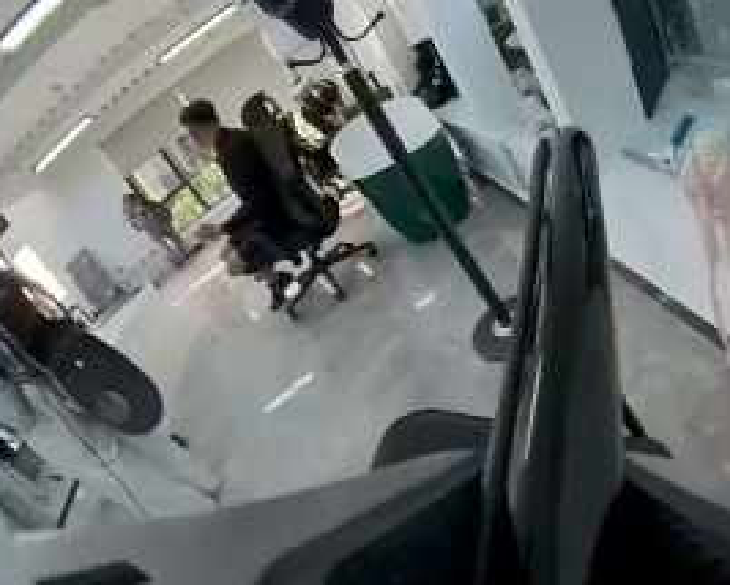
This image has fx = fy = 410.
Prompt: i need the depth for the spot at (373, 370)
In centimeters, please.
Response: 174.4 cm or so.

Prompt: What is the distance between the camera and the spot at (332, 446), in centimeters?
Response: 157.1 cm.

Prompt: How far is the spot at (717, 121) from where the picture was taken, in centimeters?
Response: Its depth is about 61.3 cm.

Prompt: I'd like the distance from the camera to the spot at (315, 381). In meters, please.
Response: I'd say 1.984 m.

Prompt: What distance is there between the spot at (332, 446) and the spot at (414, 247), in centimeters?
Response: Roughly 119.7 cm.

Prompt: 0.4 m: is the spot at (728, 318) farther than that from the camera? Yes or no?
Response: Yes

